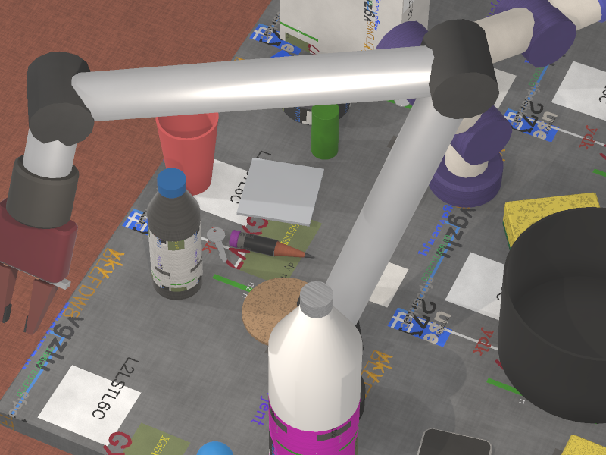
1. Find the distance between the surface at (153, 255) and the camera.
2.26m
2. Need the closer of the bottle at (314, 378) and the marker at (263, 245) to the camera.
the bottle
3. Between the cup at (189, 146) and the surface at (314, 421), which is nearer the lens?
the surface at (314, 421)
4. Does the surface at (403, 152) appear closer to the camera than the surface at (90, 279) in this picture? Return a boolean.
true
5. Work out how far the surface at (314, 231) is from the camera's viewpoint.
2.37m
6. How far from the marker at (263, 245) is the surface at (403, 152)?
0.46m
